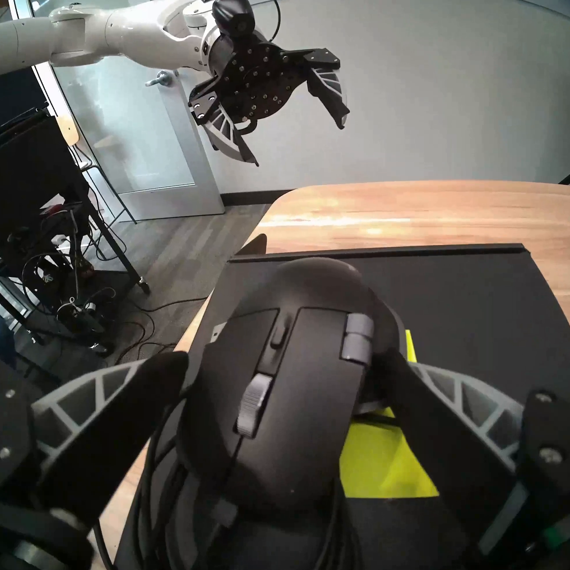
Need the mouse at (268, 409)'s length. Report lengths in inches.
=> 3.7 in
